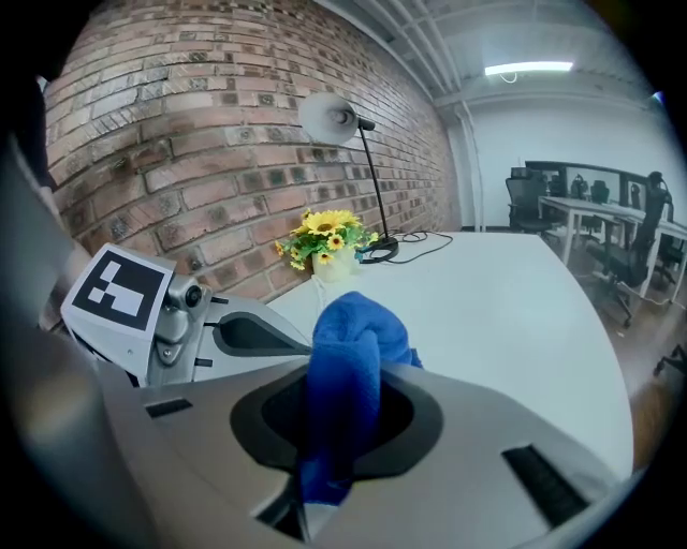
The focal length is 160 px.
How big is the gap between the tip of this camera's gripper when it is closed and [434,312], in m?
0.178

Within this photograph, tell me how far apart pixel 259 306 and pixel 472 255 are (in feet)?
1.495

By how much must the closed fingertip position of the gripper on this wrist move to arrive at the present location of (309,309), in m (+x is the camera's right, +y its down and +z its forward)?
(-0.055, 0.018, 0.201)

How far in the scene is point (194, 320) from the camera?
10.0 cm

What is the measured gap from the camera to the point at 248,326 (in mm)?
136

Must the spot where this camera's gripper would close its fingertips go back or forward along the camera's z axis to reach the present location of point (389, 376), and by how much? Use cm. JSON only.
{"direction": "back", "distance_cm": 3.0}

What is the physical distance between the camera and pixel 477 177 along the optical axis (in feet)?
7.116

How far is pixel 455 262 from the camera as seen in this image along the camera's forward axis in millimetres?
333

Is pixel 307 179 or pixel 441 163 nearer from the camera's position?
pixel 307 179

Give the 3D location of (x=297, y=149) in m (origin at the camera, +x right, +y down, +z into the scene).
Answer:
(-0.123, -0.347, 0.381)

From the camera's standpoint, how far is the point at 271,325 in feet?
0.463

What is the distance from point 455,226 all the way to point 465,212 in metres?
0.835

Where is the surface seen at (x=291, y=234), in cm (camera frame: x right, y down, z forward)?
(-13.0, -10.1, 40.3)

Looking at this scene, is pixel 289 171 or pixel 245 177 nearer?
pixel 245 177

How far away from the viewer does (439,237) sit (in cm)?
52.6

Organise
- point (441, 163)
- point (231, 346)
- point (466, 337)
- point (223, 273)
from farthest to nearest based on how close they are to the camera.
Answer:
1. point (441, 163)
2. point (223, 273)
3. point (466, 337)
4. point (231, 346)

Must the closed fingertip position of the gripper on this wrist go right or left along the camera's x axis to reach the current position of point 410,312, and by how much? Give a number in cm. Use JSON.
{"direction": "right", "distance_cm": 11.1}

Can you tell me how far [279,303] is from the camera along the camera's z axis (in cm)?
35.6

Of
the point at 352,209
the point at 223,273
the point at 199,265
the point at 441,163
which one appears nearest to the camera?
the point at 199,265

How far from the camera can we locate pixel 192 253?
0.829 ft

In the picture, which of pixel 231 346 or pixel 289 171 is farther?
pixel 289 171

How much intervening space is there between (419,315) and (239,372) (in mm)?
224

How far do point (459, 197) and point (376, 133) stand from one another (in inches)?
119.99

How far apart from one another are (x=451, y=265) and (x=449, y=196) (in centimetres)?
222.2

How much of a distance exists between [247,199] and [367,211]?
17.59 inches

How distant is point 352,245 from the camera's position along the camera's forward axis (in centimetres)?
32.9

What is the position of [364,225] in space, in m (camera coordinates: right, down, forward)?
(0.089, -0.185, 0.614)
